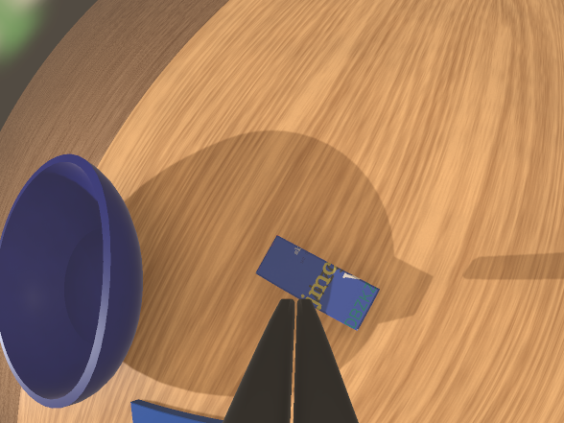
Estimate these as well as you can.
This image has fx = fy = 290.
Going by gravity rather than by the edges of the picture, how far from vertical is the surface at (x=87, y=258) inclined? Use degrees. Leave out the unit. 90
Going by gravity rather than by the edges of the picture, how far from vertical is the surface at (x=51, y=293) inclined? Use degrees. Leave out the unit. 46
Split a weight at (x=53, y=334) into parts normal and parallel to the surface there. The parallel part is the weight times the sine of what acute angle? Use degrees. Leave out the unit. 48
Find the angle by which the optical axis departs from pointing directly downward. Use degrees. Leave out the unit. 23
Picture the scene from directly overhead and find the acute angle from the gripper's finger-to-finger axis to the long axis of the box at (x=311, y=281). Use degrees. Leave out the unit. 29
